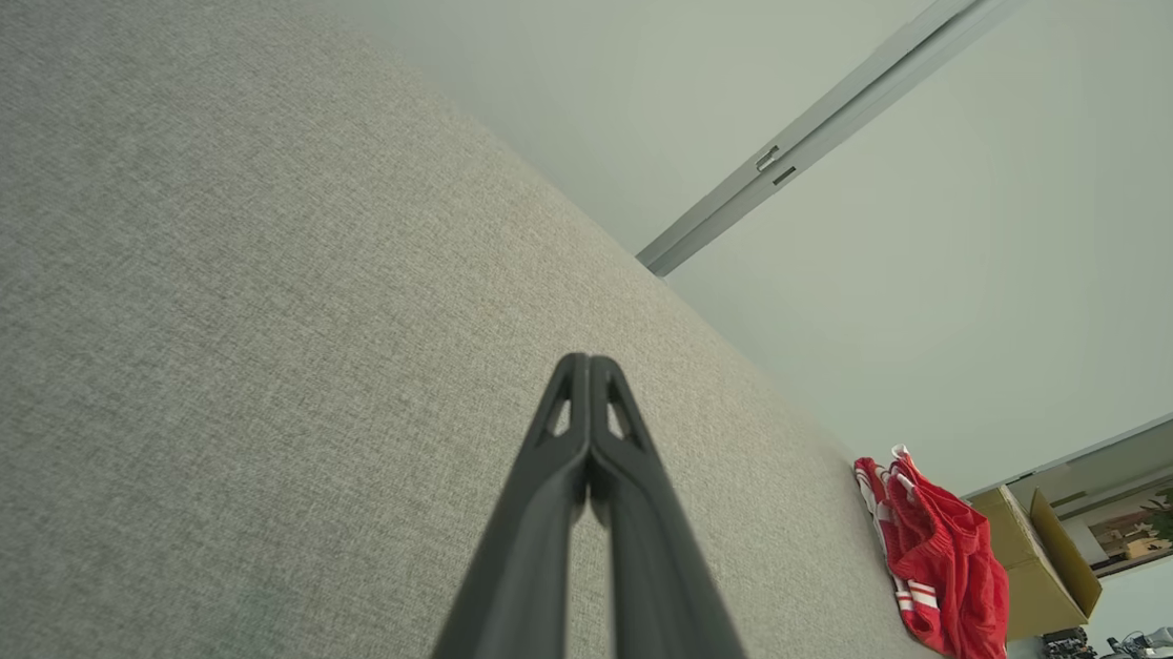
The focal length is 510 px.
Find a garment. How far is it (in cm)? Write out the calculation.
Location: (939, 571)
Endpoints: (894, 586), (993, 554)
Size in pixels = √((993 - 894)² + (586 - 554)²) = 104 px
Actual size ≈ 9.0 cm
Distance from the camera = focal length × actual size / size in pixels = 510 × 9.0 / 104 = 44.1 cm
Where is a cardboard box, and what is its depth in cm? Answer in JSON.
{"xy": [1040, 560], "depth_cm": 101.6}
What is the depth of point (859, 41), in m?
0.660
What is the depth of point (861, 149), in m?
0.752
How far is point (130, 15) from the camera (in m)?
0.222
